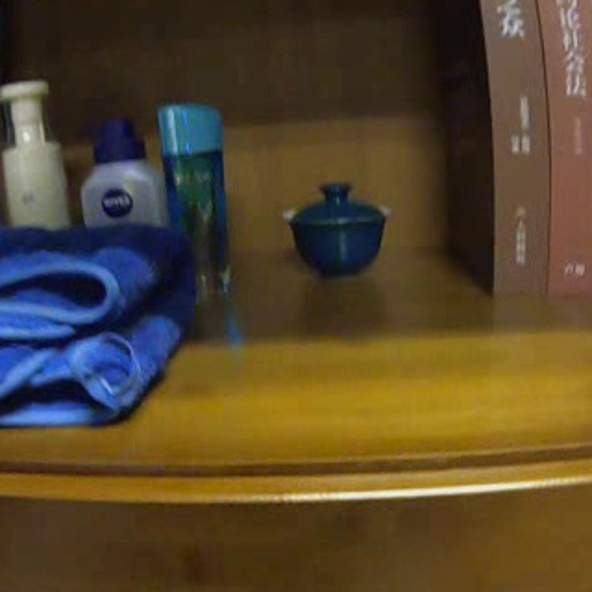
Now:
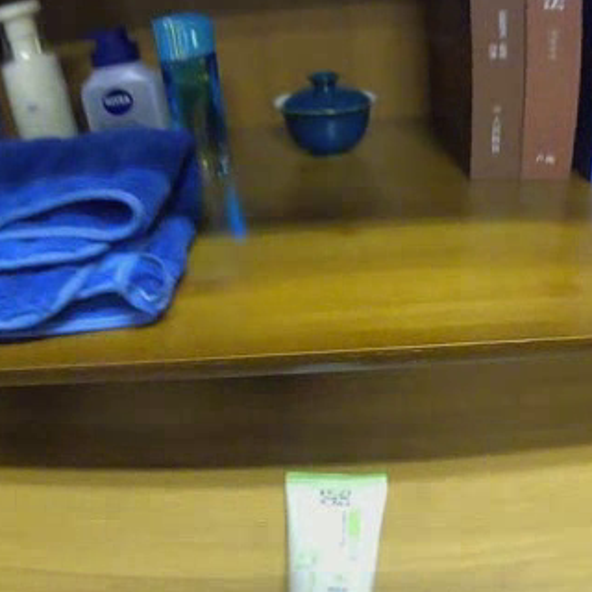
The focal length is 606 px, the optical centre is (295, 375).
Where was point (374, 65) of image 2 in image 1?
[389, 181]
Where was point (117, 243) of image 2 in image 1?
[84, 327]
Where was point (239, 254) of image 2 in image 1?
[231, 362]
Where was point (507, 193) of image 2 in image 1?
[535, 307]
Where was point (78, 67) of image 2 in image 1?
[82, 165]
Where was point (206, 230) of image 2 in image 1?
[196, 339]
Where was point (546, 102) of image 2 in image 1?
[572, 202]
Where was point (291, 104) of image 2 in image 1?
[300, 216]
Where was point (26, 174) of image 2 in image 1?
[2, 252]
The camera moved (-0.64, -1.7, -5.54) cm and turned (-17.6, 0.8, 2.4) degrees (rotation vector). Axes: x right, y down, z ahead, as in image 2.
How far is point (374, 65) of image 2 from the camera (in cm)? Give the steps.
In image 1: (389, 181)
Lens distortion: too large to triangulate
Depth by eye ≈ 45.7 cm
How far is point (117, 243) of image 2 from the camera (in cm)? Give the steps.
In image 1: (84, 327)
Lens distortion: too large to triangulate
Depth by eye ≈ 27.9 cm
